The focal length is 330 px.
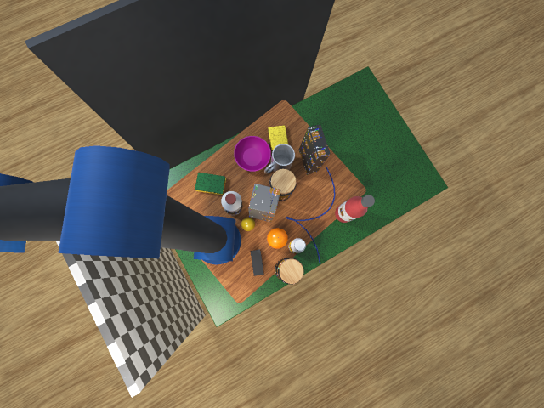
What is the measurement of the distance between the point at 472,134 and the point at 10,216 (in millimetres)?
2352

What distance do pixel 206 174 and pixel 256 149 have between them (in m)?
0.18

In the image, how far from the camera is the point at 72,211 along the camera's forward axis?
1.181 feet

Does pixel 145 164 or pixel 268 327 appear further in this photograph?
pixel 268 327

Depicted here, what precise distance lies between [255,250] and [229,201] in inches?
7.30

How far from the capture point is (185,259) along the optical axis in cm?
102.2

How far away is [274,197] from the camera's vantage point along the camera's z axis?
881mm

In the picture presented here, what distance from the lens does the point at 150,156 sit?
1.267ft

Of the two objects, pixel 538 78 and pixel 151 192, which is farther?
pixel 538 78

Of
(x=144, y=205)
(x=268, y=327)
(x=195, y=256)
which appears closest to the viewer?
(x=144, y=205)

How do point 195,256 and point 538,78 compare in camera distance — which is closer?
point 195,256

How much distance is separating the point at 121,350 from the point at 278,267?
42.3cm

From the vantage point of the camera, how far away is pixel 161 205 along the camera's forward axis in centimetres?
40.3

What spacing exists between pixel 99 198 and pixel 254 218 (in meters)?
0.71

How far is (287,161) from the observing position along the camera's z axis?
1.09 meters

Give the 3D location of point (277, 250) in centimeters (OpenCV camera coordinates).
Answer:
(1.7, 14.5, 104.3)

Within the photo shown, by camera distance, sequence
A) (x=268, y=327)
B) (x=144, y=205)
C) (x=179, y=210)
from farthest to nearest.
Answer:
1. (x=268, y=327)
2. (x=179, y=210)
3. (x=144, y=205)

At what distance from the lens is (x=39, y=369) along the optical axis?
1724mm

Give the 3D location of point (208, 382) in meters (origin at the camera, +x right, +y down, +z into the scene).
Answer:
(-0.335, 0.943, 1.762)

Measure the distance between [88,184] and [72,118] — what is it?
6.357ft

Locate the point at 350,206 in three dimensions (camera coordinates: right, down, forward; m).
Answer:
(0.218, 0.008, 0.923)

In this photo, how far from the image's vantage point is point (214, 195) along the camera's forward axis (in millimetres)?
1061

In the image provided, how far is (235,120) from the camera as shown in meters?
1.65
